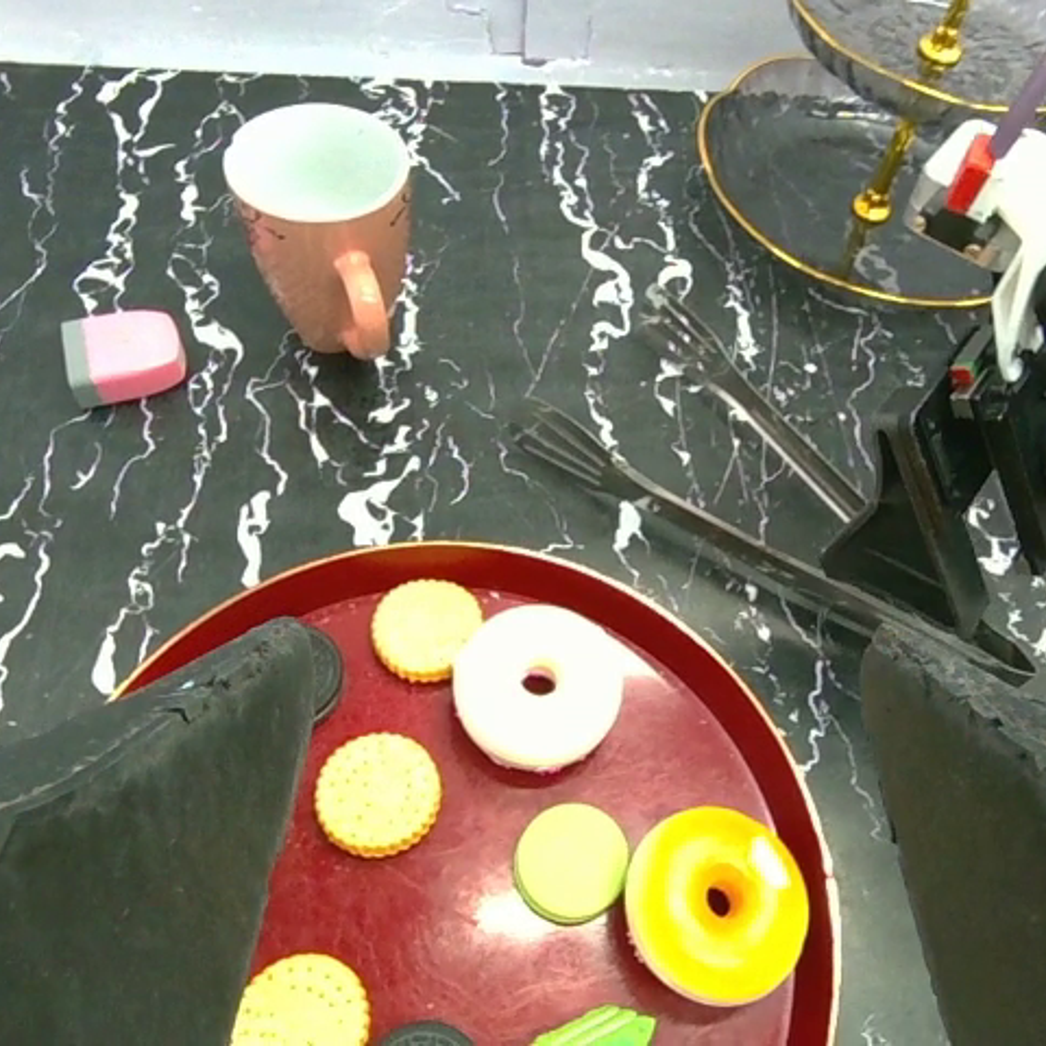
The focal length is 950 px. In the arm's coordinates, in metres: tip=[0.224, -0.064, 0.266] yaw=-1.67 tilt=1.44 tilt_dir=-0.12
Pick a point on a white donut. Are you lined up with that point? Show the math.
White donut: at (537, 685)
Where the gripper would land if lowered vertically: (510, 924)
Error right in the image ≈ 0.007 m
Error up in the image ≈ 0.094 m
Image right, in the arm's axes = (cos(yaw), sin(yaw)) = (cos(-1.67), sin(-1.67)) = (-0.099, -0.995)
Image up, in the arm's axes = (-sin(yaw), cos(yaw)) = (0.995, -0.099)
Move = error right × image right + error up × image up = 0.007 × (-0.099, -0.995) + 0.094 × (0.995, -0.099) = (0.093, -0.016) m
Target = tip + move = (0.224, -0.064) + (0.093, -0.016) = (0.317, -0.080) m
Distance to move = √(0.093² + (-0.016)²) = 0.094 m
Lined up (within 0.02 m)? 0.094 ≥ 0.02, so no
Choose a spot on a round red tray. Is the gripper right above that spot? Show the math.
Round red tray: at (421, 916)
Where the gripper would land if lowered vertically: (510, 924)
Error right in the image ≈ -0.033 m
Error up in the image ≈ 0.003 m
Image right, in the arm's axes = (cos(yaw), sin(yaw)) = (cos(-1.67), sin(-1.67)) = (-0.099, -0.995)
Image up, in the arm's axes = (-sin(yaw), cos(yaw)) = (0.995, -0.099)
Move = error right × image right + error up × image up = -0.033 × (-0.099, -0.995) + 0.003 × (0.995, -0.099) = (0.006, 0.033) m
Target = tip + move = (0.224, -0.064) + (0.006, 0.033) = (0.230, -0.031) m
Distance to move = √(0.006² + 0.033²) = 0.034 m
Lined up (within 0.02 m)? 0.034 ≥ 0.02, so no
